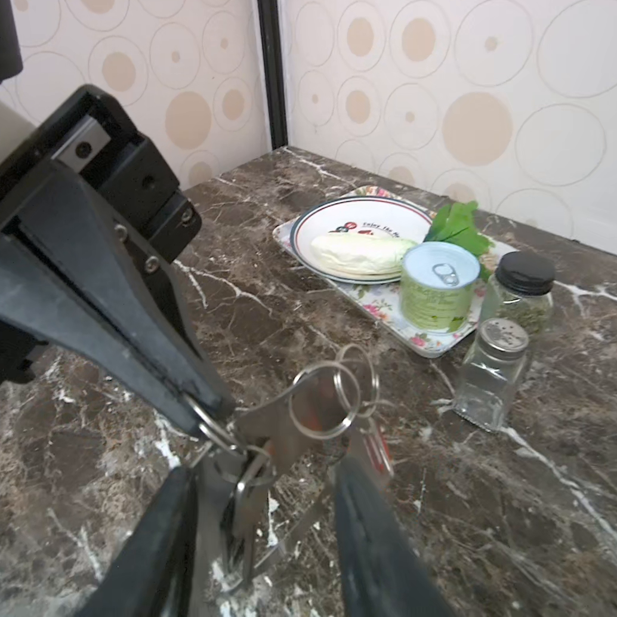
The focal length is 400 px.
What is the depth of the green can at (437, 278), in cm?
40.9
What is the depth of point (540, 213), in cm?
58.8
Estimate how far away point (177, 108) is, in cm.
78.4
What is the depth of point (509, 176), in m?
0.602
